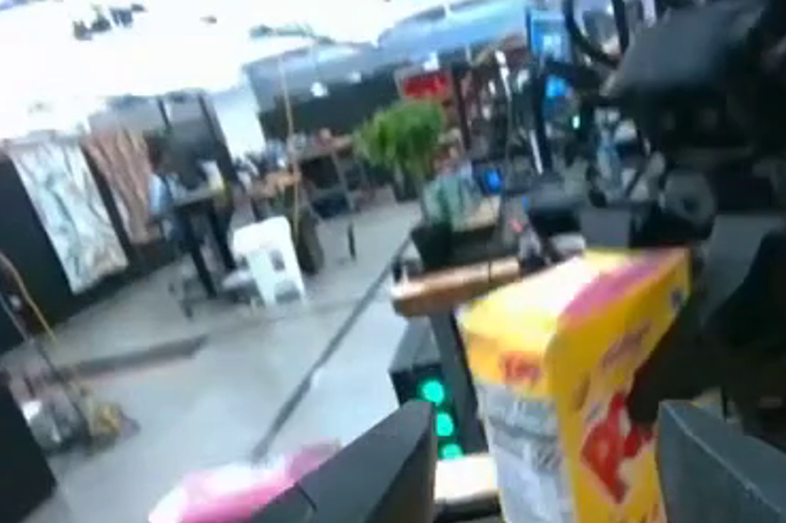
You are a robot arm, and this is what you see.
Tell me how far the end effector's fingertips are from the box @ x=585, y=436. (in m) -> around 0.104 m
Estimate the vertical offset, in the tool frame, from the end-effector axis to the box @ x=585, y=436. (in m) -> down 0.051 m
